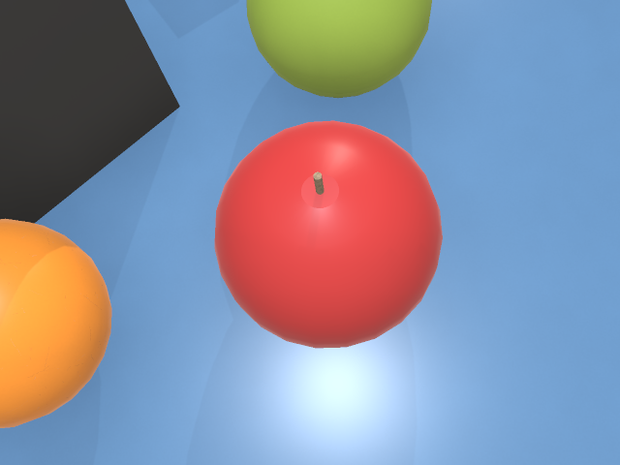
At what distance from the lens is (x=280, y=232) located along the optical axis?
0.602ft

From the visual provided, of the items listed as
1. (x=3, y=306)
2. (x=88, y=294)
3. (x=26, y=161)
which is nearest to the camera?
(x=3, y=306)

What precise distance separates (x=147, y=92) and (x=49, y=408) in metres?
0.135

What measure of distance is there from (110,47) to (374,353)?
156 millimetres

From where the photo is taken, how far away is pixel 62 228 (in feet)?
0.889

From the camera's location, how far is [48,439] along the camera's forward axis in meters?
0.238

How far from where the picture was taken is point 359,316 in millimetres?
190

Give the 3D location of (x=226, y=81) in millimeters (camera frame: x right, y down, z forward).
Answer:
(-40, -72, 291)

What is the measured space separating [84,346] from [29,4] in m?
0.114

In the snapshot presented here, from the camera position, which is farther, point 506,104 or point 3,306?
point 506,104

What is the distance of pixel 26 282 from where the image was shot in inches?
7.69

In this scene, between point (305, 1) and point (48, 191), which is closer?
point (305, 1)

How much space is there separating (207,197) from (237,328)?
0.062 metres

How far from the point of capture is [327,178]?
186mm

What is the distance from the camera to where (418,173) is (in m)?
0.201

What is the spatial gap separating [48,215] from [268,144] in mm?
128

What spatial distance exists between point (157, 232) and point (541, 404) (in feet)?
0.559

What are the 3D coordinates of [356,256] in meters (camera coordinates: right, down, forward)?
(0.014, 0.007, 0.181)

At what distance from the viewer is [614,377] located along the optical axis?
0.750 feet

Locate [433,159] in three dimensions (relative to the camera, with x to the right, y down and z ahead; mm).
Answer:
(54, -32, 267)

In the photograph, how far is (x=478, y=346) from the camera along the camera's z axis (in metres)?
0.237

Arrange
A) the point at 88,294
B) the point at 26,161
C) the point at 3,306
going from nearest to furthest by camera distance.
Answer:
the point at 3,306 < the point at 88,294 < the point at 26,161
